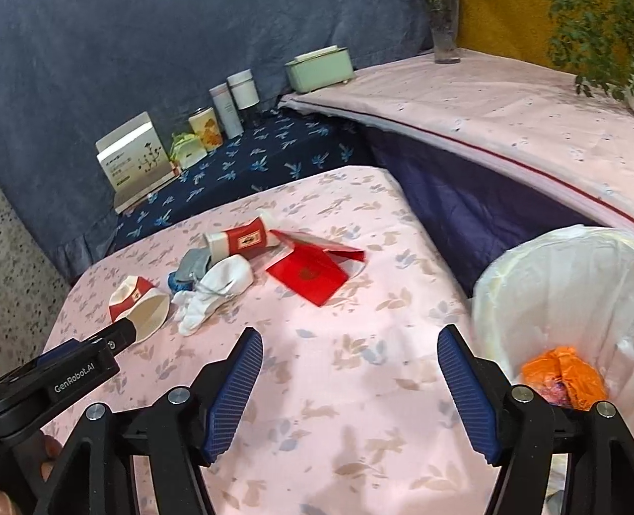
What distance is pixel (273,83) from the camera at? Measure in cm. ~95.7 cm
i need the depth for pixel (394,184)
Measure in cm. ~46.4 cm
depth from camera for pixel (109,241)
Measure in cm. ~90.4 cm
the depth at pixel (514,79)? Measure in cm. ~59.6 cm
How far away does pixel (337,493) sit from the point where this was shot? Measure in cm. ~16.7 cm
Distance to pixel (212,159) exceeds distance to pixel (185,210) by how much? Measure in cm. ~17.8 cm
